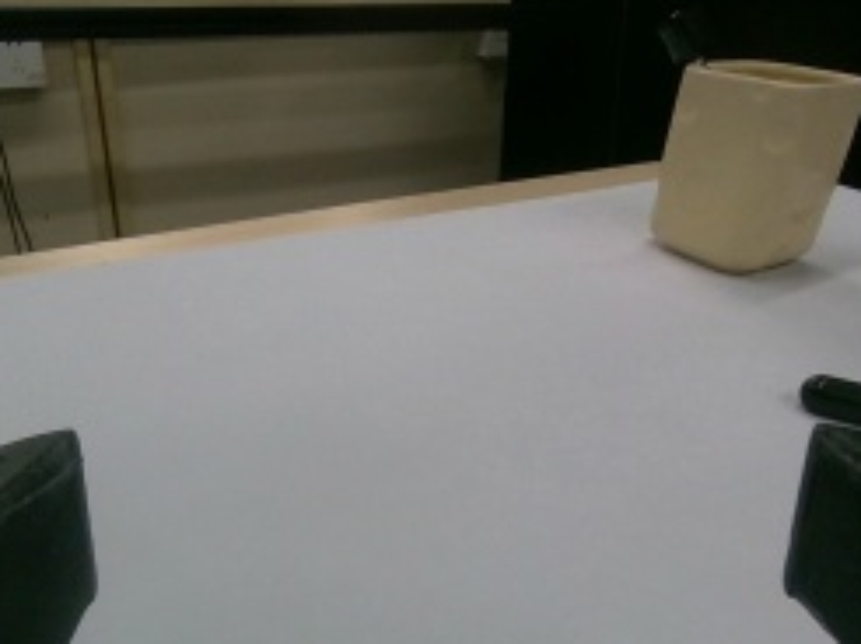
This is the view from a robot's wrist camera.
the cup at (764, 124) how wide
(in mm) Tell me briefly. About 99 mm, judging by the image.
